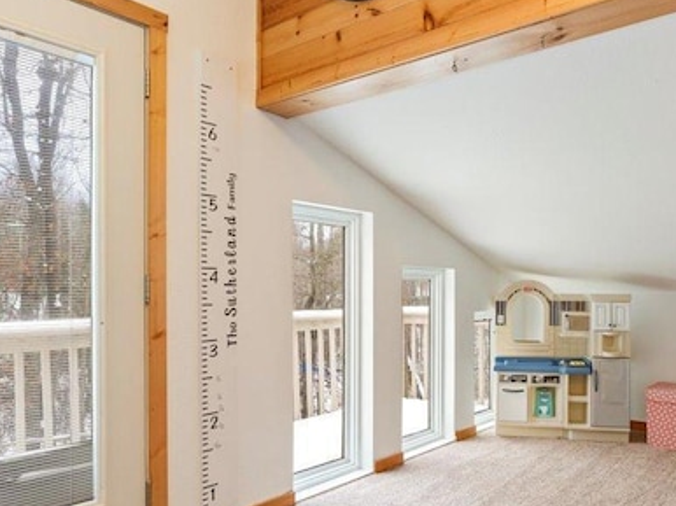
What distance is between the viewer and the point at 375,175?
325 cm

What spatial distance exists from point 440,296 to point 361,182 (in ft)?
3.66

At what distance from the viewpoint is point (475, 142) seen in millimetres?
2663

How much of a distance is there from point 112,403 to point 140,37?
1.31m

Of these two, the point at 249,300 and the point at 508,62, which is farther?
the point at 249,300

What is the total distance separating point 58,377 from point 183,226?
69cm

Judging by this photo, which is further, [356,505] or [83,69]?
[356,505]

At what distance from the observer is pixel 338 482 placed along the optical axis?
9.88 ft

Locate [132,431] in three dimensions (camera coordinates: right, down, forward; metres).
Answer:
(-0.73, 0.64, 2.18)

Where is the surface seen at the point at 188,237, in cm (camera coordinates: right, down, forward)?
(-57, -6, 239)

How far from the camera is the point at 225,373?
8.14 feet

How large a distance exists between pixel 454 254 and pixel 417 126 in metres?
1.37

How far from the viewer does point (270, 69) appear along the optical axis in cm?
263

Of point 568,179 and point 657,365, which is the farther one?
point 657,365

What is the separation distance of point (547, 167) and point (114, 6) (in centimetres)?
182

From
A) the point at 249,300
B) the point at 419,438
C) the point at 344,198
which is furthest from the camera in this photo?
the point at 419,438

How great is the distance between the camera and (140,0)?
7.54 feet

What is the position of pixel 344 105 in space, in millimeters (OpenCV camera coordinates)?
(32, -628, 2662)

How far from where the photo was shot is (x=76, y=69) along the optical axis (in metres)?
2.12

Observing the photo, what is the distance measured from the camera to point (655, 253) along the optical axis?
3.25m

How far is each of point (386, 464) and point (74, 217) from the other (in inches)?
80.9

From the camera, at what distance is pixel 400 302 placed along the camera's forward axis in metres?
3.39

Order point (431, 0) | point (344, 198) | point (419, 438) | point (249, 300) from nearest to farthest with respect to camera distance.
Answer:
point (431, 0)
point (249, 300)
point (344, 198)
point (419, 438)
